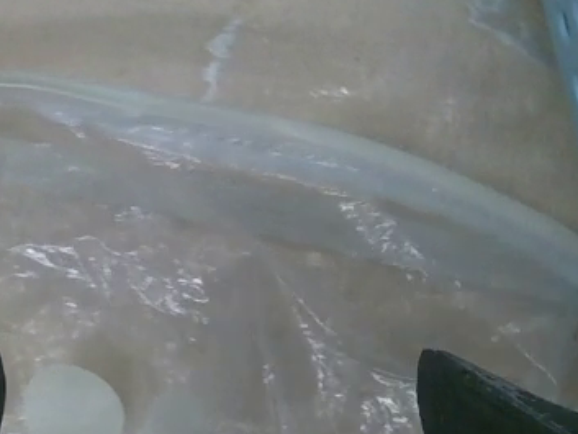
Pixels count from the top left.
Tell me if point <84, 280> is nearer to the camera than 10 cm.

Nope.

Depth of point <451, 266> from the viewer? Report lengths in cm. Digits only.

19.2

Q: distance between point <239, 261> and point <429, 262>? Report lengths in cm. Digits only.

5.1

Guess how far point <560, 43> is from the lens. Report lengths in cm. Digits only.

17.0

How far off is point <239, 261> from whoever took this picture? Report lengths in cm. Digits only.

19.7

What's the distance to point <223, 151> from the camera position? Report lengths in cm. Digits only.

19.5

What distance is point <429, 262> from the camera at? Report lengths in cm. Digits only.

19.2

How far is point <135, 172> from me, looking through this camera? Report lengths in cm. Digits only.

19.8

